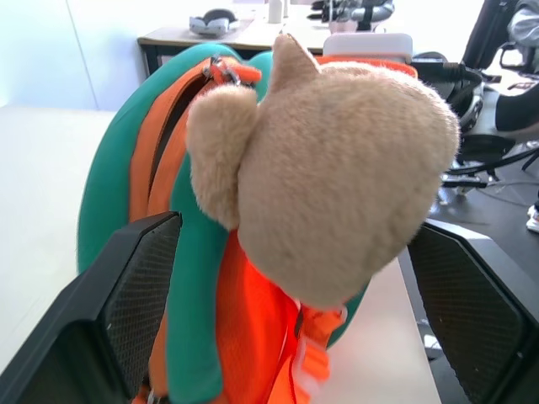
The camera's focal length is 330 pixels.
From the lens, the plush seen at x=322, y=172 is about 7.9 cm away.
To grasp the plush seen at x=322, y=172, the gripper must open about 6.5 cm.
